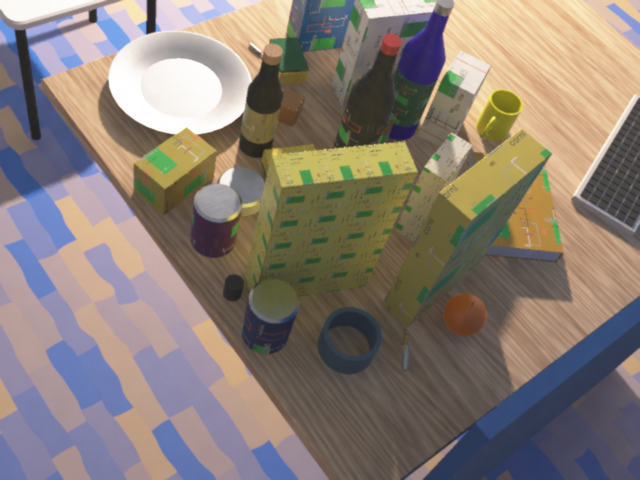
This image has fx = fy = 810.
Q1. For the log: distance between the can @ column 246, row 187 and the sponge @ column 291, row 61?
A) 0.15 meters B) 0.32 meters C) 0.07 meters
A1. B) 0.32 meters

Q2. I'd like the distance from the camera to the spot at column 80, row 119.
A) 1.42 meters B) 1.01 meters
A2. A) 1.42 meters

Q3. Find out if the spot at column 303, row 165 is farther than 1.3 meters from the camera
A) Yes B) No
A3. B) No

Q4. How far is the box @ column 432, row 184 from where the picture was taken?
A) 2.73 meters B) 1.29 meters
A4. B) 1.29 meters

